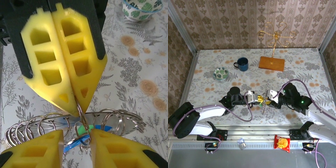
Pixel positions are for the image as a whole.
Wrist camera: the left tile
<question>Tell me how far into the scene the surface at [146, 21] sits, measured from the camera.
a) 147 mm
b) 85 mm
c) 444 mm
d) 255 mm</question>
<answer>c) 444 mm</answer>
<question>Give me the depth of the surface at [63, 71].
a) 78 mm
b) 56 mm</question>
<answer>a) 78 mm</answer>
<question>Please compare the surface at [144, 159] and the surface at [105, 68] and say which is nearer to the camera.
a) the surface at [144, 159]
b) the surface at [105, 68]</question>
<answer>a) the surface at [144, 159]</answer>
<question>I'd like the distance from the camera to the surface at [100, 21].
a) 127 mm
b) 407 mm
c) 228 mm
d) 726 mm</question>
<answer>a) 127 mm</answer>
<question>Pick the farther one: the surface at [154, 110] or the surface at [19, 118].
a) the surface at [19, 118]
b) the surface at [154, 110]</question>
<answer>b) the surface at [154, 110]</answer>
